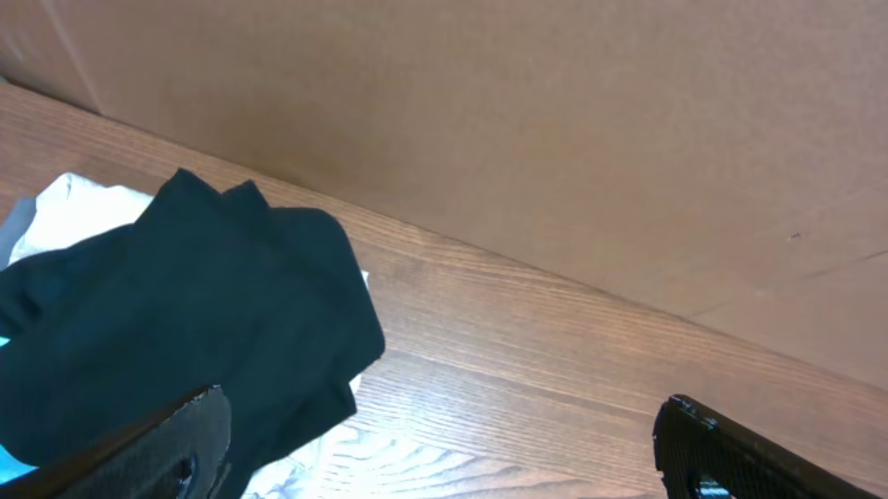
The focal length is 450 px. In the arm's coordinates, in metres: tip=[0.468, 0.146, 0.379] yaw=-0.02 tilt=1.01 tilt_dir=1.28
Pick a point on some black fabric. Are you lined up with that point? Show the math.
Black fabric: at (211, 295)
Going straight down, the gripper lands at: (283, 472)
Offset right in the image ≈ -0.072 m
Offset up in the image ≈ 0.094 m
Image right, in the arm's axes = (cos(yaw), sin(yaw)) = (cos(-0.02), sin(-0.02)) = (1.000, -0.020)
Image up, in the arm's axes = (-sin(yaw), cos(yaw)) = (0.020, 1.000)
Move = offset right × image right + offset up × image up = -0.072 × (1.000, -0.020) + 0.094 × (0.020, 1.000) = (-0.070, 0.095) m
Goal = tip + move = (0.468, 0.146) + (-0.070, 0.095) = (0.398, 0.241) m
Length of the move = √((-0.070)² + 0.095²) = 0.118 m
Lined up (within 0.02 m)? 0.118 ≥ 0.02, so no
